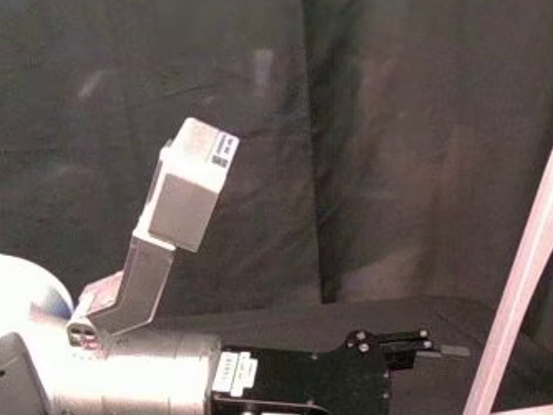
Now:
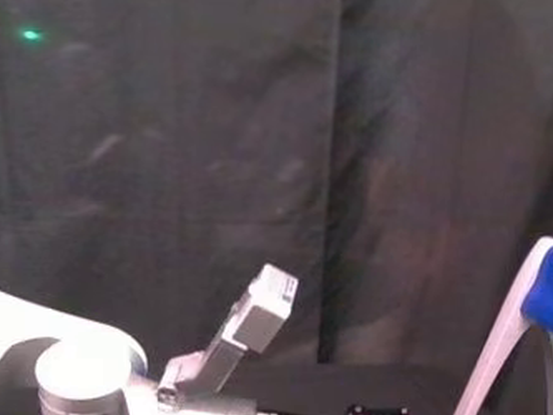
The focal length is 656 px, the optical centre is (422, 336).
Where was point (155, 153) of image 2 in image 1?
[88, 60]
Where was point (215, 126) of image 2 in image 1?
[157, 19]
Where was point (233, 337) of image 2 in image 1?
[150, 232]
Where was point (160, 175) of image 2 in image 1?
[99, 88]
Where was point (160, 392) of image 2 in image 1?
[71, 331]
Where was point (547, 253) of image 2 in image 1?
out of view
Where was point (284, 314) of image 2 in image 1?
[217, 184]
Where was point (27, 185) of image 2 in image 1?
out of view
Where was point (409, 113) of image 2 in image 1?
out of view
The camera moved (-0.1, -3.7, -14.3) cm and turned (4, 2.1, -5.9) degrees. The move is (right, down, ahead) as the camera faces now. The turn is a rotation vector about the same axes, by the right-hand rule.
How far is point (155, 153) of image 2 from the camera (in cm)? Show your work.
In image 1: (88, 60)
Lens distortion: small
Without the rotation = (88, 60) rotated by (-4, -2.1, 5.9) degrees = (95, 75)
Disparity in y = 75 - 153 = -78 px
Pixels from centre = 75 - 336 = -261 px
Depth = (focal length * move down - pixels from centre * move ahead) / disparity = (656 * (-3.7) - (-261) * (-14.3)) / (-78) = (-2427.2 - 3732.3) / (-78) = -6159.5 / (-78) = 79.0 cm
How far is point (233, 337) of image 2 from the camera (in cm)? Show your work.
In image 1: (150, 232)
Lens distortion: small
Without the rotation = (150, 232) rotated by (-4, -2.1, 5.9) degrees = (134, 248)
Disparity in x = 134 - 233 = -99 px
Pixels from centre = 134 - 422 = -288 px
Depth = (focal length * move right - pixels from centre * move ahead) / disparity = (656 * (-0.1) - (-288) * (-14.3)) / (-99) = (-65.6 - 4118.4) / (-99) = -4184 / (-99) = 42.3 cm
